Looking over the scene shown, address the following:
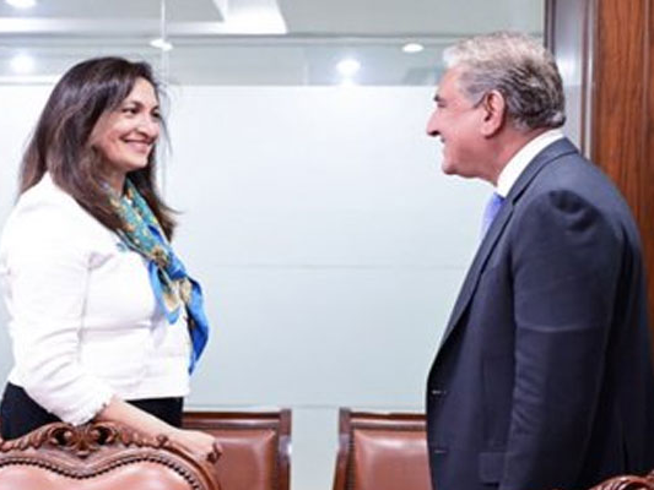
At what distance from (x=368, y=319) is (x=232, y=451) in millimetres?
1009

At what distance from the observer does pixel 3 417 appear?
1.85m

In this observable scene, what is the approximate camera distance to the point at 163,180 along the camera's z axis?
3343 mm

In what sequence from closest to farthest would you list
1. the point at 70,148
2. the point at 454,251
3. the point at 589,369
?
the point at 589,369 < the point at 70,148 < the point at 454,251

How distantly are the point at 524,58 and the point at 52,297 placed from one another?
0.85 m

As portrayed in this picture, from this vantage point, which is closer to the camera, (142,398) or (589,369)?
(589,369)

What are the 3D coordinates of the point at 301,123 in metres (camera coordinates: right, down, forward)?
(-0.08, -0.39, 3.35)

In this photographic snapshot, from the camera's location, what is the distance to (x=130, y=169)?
1939 mm

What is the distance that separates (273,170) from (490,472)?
2.01 metres

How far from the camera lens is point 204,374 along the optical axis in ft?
11.1

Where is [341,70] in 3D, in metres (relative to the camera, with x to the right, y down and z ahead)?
(0.05, -0.56, 3.34)

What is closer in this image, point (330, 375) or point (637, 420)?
point (637, 420)

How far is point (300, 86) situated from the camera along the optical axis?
10.9 ft

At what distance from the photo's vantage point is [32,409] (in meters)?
1.81

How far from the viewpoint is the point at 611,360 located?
56.8 inches

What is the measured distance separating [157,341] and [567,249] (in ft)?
2.69

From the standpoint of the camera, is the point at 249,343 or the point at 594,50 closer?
the point at 594,50

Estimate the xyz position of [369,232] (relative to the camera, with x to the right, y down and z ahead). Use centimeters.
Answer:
(14, -4, 335)

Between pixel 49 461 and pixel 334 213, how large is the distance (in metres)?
1.99

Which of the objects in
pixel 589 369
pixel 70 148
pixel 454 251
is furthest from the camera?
pixel 454 251

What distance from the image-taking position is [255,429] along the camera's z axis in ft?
8.16

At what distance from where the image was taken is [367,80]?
3.33 metres

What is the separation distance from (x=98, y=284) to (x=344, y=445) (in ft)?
2.97
